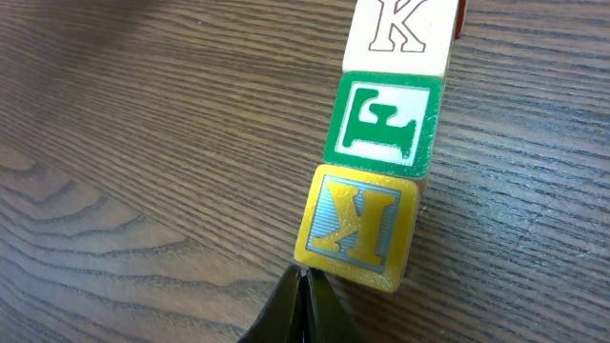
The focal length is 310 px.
How far into the scene is the green block near (383, 125), counting from the camera in centimeters?

8.8

what is distance of the spot at pixel (182, 252) to the camera
I need it in centimeters.

14.1

Camera-wise, the spot at pixel (580, 50) or the spot at pixel (207, 146), which is closer?

spot at pixel (580, 50)

Could you work out the distance between the green block near (383, 125) and the spot at pixel (207, 146) in centimeters?

9.0

